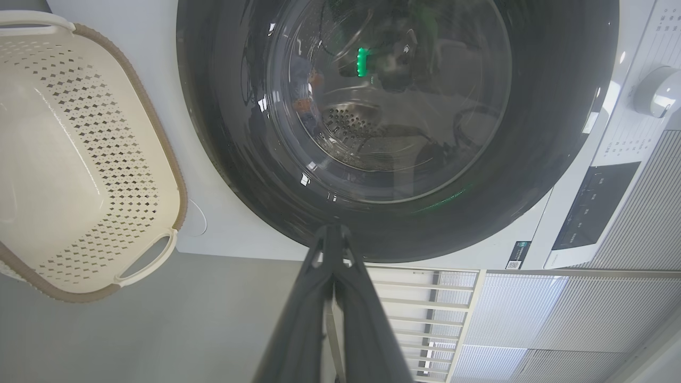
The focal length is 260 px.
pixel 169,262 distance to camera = 0.54 m
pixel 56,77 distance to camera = 0.32 m
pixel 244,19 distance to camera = 0.27 m
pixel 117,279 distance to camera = 0.31 m
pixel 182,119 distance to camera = 0.38 m
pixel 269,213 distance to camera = 0.39 m
